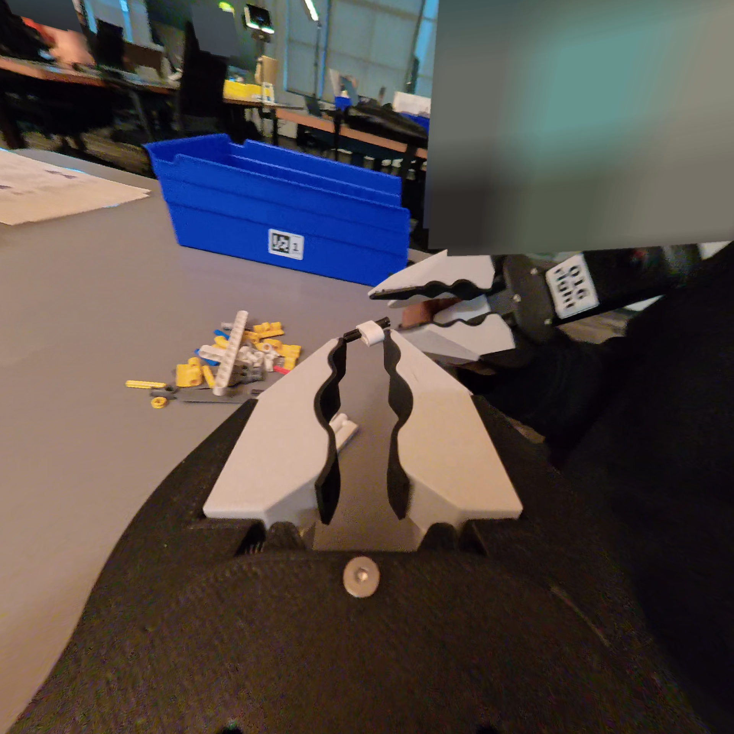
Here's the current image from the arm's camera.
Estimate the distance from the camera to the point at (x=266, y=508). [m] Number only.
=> 0.064
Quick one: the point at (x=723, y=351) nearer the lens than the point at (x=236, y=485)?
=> no
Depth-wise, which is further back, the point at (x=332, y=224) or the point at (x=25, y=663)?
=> point at (x=332, y=224)
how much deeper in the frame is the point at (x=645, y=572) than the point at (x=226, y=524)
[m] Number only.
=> 0.120
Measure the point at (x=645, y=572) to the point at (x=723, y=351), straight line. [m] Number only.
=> 0.133
